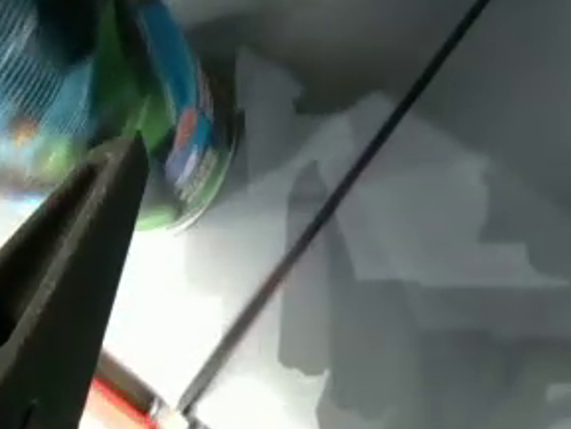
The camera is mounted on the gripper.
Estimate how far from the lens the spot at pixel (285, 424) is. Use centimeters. 20.7 cm
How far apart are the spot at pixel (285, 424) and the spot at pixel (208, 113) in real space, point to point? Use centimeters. 9.9 cm
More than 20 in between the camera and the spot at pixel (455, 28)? no
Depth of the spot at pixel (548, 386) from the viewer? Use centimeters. 20.1 cm
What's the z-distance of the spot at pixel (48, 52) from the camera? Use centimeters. 11.3 cm
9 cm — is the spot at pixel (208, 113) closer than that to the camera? no
